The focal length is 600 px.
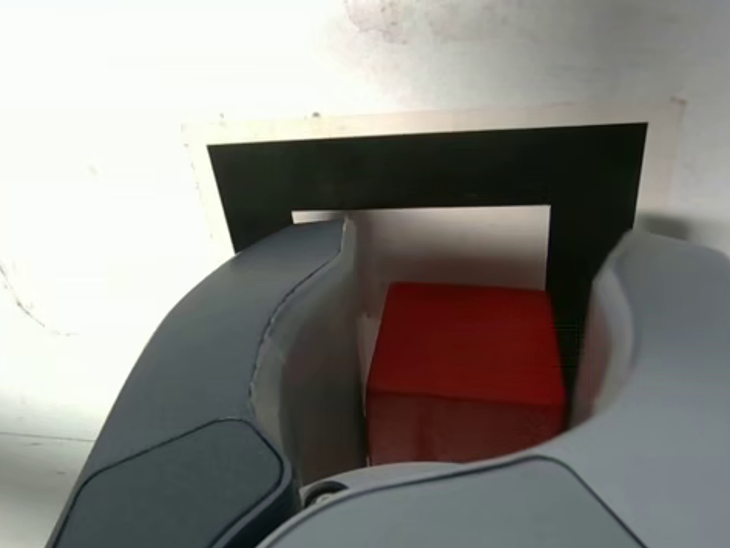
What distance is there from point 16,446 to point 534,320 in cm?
20.5

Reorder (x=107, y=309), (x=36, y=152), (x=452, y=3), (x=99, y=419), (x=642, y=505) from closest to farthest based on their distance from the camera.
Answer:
(x=642, y=505), (x=452, y=3), (x=36, y=152), (x=107, y=309), (x=99, y=419)

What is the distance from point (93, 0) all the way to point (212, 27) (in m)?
0.03

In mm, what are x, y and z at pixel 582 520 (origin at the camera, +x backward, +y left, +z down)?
(-57, -21, 23)

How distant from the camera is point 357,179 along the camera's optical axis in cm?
14.2

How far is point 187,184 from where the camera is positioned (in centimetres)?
15.0

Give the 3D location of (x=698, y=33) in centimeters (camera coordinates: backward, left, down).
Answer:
(-11.4, -6.2, -4.5)

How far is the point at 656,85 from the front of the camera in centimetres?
12.0

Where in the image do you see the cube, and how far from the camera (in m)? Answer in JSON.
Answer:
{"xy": [465, 371], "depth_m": 0.126}

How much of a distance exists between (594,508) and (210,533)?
3.9cm

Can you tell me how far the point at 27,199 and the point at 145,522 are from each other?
128 mm

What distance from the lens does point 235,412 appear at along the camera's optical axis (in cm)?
7.7

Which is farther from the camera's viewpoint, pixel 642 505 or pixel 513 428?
pixel 513 428

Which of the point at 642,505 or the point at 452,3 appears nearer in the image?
the point at 642,505

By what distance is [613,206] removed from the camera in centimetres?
13.5

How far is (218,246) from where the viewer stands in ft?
0.52

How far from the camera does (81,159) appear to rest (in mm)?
152

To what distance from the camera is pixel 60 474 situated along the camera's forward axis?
9.24 inches
